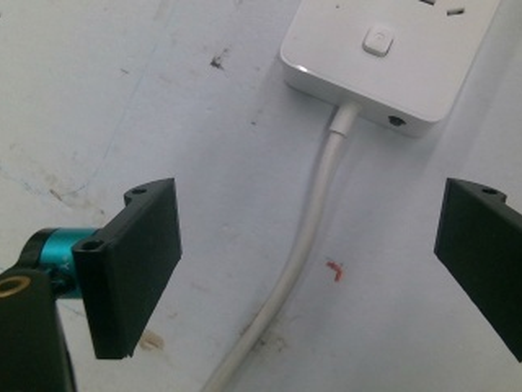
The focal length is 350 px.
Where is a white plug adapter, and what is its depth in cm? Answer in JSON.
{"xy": [379, 53], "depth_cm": 16.3}
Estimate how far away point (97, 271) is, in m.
0.069
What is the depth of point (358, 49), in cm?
16.6
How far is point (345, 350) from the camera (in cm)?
18.4
